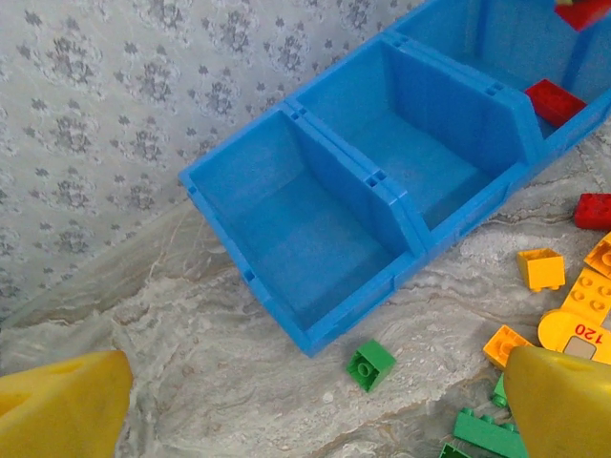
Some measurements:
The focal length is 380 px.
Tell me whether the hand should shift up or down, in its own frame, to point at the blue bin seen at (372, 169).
Down

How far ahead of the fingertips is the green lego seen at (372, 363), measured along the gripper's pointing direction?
Around 19.2 cm

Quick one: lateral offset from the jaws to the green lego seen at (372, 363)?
5.5 cm right

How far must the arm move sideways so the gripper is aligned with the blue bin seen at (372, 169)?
5.5 cm right

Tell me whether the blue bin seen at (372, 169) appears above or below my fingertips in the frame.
Above

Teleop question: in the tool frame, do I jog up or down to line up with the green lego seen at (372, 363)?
Down

